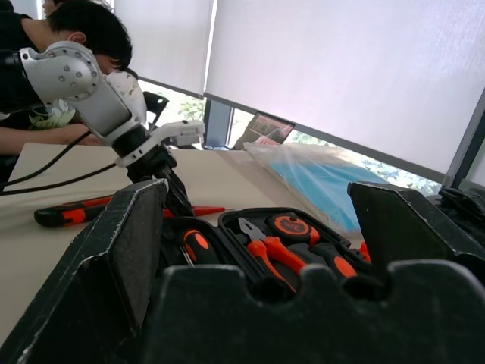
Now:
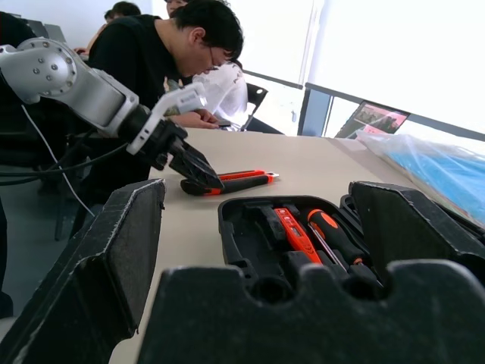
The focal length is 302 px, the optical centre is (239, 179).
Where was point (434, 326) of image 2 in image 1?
on the gripper
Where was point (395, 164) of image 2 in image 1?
[275, 175]
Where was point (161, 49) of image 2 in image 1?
hidden
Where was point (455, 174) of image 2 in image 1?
[325, 181]
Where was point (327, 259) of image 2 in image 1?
hidden
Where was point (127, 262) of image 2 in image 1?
on the gripper
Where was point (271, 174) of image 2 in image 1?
hidden
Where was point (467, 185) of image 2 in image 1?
[331, 191]
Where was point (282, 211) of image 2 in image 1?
hidden
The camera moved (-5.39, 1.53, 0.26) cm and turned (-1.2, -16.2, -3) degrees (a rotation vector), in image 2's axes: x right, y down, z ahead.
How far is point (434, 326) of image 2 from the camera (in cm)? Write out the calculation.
Match in image 1: it moves with the camera, so can't triangulate
Estimated depth ≈ 4.1 cm
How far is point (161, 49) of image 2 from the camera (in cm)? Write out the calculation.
Match in image 1: hidden, so can't triangulate
Estimated depth ≈ 90.2 cm
